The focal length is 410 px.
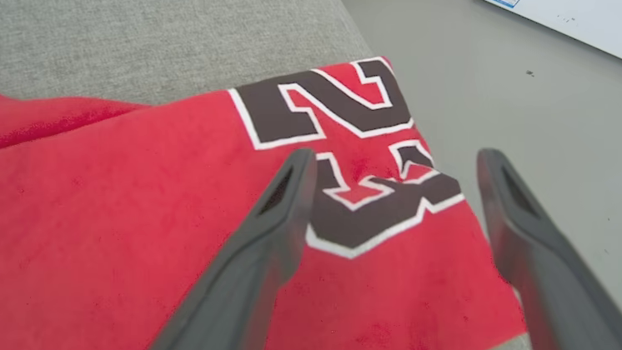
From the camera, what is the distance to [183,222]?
0.133m

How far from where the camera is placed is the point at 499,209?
83mm

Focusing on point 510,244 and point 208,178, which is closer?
point 510,244

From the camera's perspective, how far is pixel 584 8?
63.6 cm

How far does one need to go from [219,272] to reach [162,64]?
0.136 m

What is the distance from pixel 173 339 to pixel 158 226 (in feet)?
0.229

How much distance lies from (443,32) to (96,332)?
70.1 cm

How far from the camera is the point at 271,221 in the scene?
86 mm

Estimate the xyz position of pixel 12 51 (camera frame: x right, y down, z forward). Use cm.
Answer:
(-11.7, -4.9, 17.7)

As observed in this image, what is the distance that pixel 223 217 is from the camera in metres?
0.135

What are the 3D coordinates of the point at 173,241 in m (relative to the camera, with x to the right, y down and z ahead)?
(-0.039, 0.019, 0.131)

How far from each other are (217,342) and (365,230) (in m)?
0.068

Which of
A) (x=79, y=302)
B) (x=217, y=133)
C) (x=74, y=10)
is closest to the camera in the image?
(x=79, y=302)

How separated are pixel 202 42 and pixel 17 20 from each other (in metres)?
0.071

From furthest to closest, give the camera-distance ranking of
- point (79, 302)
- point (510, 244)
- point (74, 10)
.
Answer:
1. point (74, 10)
2. point (79, 302)
3. point (510, 244)

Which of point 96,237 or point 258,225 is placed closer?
point 258,225

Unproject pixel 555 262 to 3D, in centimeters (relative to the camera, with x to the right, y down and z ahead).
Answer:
(4.4, 1.6, 6.9)

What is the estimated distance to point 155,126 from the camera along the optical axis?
14.3 cm

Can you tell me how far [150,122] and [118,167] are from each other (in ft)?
0.057

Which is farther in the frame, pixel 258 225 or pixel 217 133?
pixel 217 133

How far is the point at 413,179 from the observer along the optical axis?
145 mm

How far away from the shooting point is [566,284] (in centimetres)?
6.5

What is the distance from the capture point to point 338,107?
0.538ft
